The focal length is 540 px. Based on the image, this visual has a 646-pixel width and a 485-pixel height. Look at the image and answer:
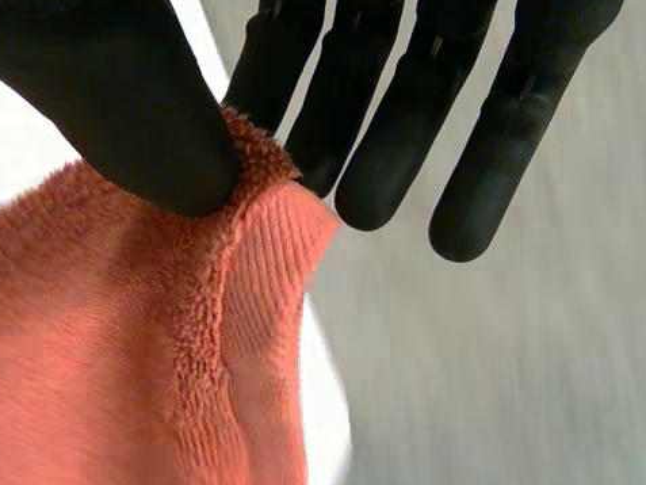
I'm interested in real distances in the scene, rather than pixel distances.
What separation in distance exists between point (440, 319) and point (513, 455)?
17.7 cm

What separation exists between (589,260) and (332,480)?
35.6 cm

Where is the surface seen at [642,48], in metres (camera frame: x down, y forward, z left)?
(-0.191, 0.536, -0.314)

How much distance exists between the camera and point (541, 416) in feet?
1.983

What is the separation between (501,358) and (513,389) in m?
0.038

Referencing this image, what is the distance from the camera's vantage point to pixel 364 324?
25.44 inches

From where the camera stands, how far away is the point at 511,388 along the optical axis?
609 millimetres

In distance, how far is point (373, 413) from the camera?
2.155 feet

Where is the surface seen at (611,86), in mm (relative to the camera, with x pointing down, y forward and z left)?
(-157, 547, -290)

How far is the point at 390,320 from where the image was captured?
2.088 ft

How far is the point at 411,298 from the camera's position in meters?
0.627

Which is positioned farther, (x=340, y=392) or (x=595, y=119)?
(x=340, y=392)

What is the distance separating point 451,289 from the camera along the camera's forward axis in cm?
61.4

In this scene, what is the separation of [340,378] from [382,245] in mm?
174

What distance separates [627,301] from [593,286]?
36 millimetres

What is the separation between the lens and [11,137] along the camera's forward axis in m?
0.288

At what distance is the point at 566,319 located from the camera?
585 millimetres

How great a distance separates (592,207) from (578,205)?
0.043 ft

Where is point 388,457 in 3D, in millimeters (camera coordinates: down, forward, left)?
(265, 659, -80)
